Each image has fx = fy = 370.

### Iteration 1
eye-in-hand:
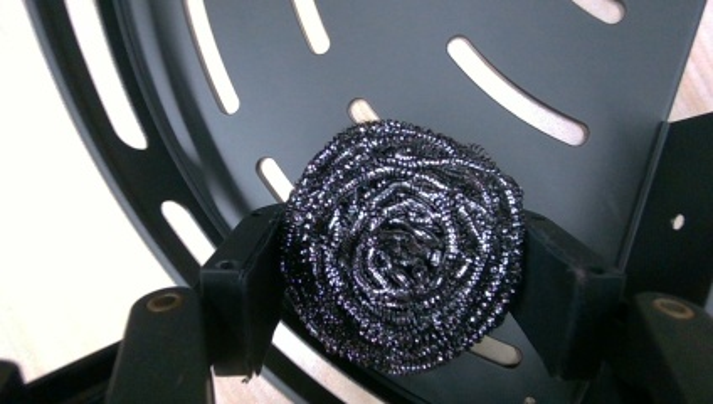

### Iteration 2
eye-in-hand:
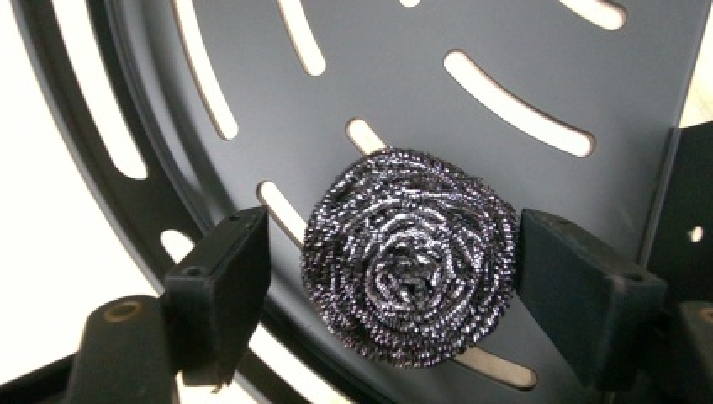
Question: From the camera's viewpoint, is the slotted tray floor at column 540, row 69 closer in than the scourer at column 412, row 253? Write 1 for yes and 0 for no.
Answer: 0

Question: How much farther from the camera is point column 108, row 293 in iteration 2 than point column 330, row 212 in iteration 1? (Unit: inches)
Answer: 3.2 inches

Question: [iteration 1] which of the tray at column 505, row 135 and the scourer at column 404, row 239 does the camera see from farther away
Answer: the tray

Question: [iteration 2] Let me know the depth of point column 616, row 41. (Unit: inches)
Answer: 4.6 inches

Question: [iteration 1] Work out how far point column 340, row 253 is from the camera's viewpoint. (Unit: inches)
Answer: 2.7 inches

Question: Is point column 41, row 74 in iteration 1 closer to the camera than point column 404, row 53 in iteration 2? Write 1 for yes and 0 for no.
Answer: 0

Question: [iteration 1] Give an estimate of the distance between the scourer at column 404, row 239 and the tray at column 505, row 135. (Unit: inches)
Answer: 3.2 inches

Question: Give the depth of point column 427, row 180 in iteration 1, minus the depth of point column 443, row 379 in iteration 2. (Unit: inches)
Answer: -2.5 inches

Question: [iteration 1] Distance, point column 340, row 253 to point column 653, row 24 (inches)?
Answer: 5.2 inches

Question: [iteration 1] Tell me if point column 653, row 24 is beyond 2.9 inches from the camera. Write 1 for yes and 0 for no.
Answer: 1

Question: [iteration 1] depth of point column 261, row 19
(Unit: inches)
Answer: 5.3 inches

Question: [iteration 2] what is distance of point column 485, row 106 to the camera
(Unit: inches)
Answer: 4.9 inches

